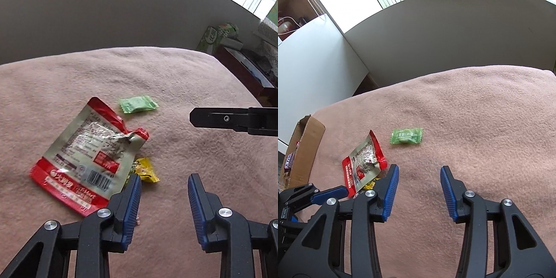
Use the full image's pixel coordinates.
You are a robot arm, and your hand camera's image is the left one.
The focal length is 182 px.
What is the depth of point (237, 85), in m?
0.368
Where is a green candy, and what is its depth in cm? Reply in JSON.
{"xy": [138, 104], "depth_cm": 20.4}
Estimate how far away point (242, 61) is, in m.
0.754
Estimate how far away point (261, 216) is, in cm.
17.6
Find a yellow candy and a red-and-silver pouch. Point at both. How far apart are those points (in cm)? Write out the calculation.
Yellow candy: at (145, 170), depth ≈ 15.7 cm
Red-and-silver pouch: at (89, 156), depth ≈ 14.0 cm
Offset in the image plane ≈ 4.8 cm
Depth offset = 15.7 − 14.0 = 1.7 cm
Straight-line distance = √(offset in the image plane² + depth offset²) = √(4.8² + 1.7²) = 5.1 cm
